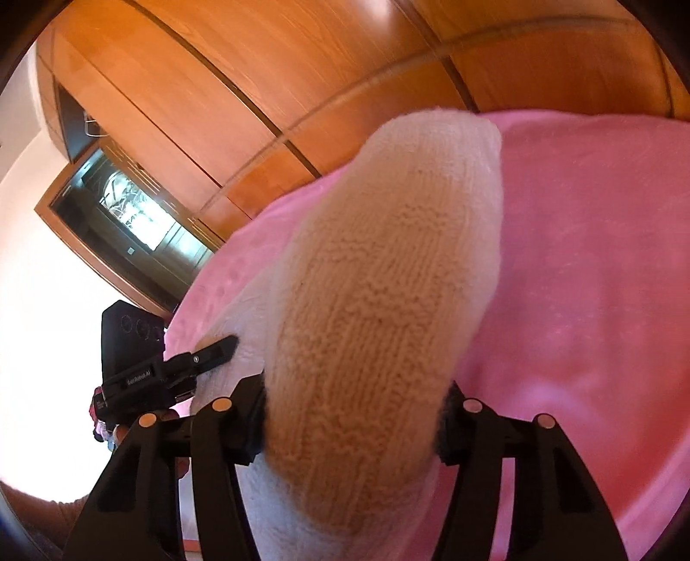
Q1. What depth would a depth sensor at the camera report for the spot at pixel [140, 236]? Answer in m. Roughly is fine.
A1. About 2.4 m

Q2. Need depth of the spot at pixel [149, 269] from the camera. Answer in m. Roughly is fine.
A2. About 2.5 m

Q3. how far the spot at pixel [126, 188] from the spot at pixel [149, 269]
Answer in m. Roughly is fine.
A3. About 1.1 m

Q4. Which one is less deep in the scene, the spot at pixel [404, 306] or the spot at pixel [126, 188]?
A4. The spot at pixel [404, 306]

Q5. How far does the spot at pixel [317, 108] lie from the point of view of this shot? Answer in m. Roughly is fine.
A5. About 0.4 m

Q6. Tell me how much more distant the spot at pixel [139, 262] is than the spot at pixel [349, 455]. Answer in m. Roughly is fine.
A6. About 2.4 m

